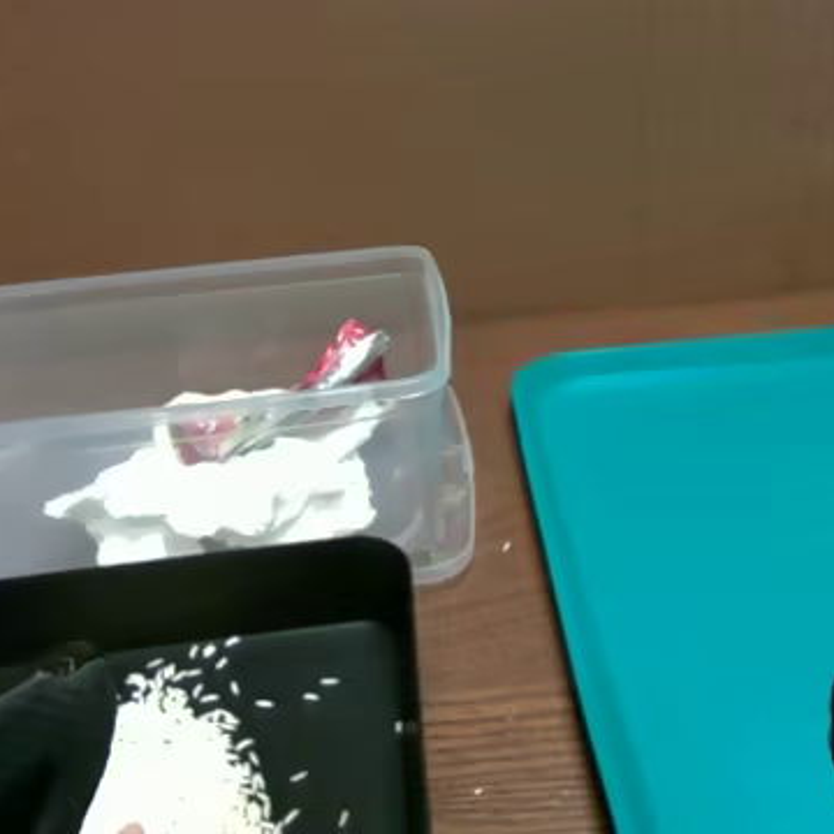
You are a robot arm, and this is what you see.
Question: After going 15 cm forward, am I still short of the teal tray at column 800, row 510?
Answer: yes

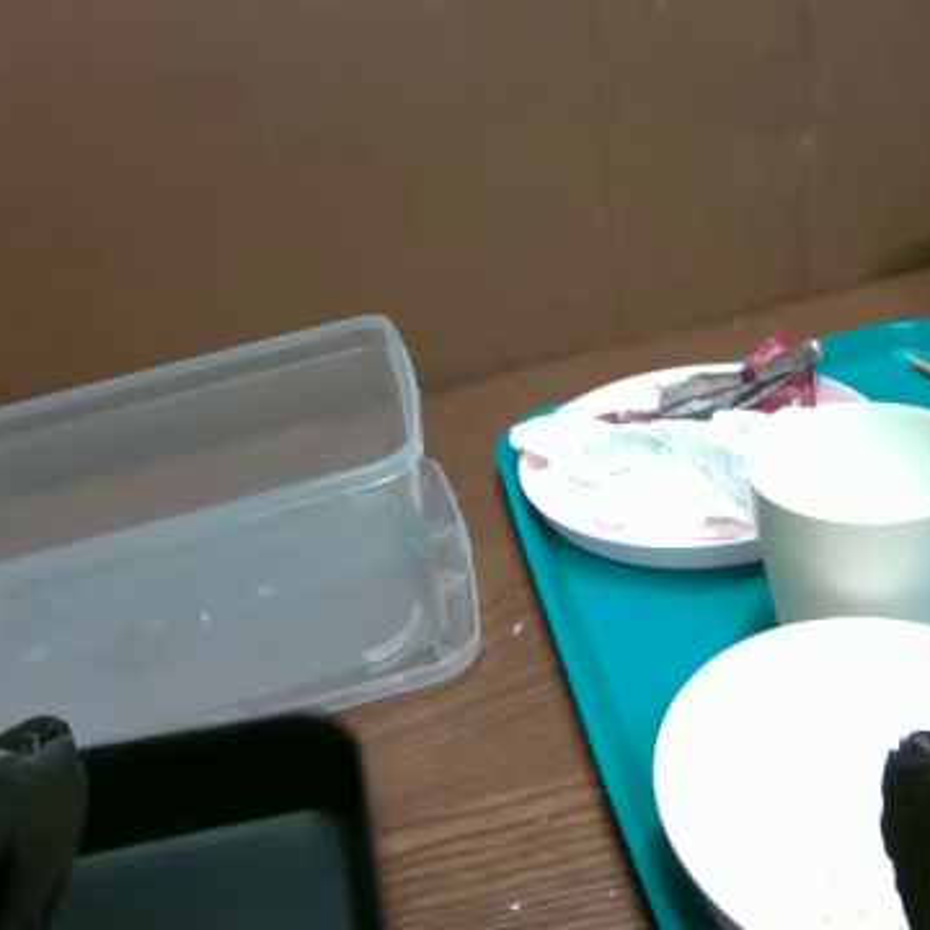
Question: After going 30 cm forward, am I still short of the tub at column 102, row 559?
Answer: no

